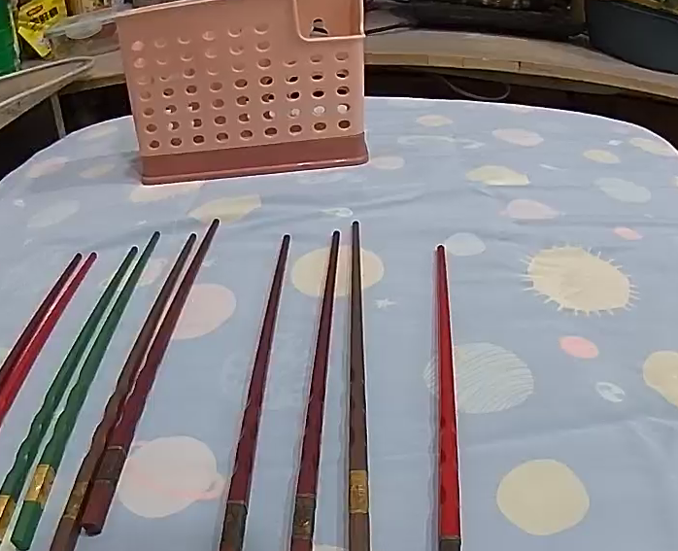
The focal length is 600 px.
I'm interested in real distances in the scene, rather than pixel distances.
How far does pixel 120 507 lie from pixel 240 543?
55 mm

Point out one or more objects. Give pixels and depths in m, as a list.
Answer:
- single red chopstick [447,445]: 0.225 m

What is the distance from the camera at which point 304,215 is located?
15.74 inches

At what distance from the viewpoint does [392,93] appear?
79.9 cm

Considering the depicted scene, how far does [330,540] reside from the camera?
194 millimetres

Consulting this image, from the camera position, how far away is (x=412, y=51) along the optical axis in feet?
2.434

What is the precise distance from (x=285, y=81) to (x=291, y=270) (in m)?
0.177

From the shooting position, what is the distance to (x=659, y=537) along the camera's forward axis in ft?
0.600

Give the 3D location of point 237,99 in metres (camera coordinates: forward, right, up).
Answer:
(0.449, -0.077, 0.138)

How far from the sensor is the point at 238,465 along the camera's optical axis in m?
0.219

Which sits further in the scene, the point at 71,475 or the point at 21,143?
the point at 21,143

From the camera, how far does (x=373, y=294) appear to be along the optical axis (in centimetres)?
32.0

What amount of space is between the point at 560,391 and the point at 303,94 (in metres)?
0.302

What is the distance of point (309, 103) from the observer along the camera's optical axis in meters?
0.455

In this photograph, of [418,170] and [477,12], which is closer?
[418,170]

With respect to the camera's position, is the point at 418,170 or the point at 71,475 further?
the point at 418,170

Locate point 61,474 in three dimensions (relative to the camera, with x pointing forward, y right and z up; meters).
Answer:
(0.226, -0.119, -0.078)

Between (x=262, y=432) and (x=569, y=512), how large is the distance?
12.6cm
